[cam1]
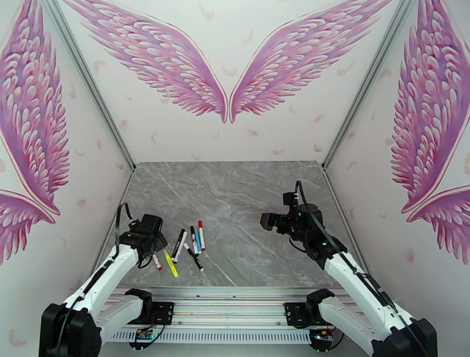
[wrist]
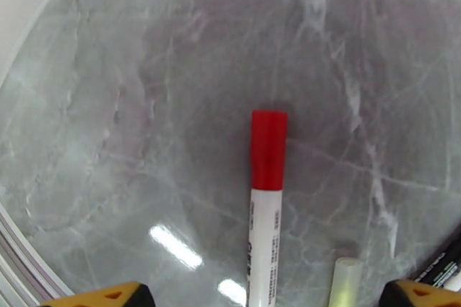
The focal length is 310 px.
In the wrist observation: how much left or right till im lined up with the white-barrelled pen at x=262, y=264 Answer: 0.6 centimetres to the left.
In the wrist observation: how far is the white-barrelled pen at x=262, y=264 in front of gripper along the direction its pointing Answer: 4.5 centimetres.
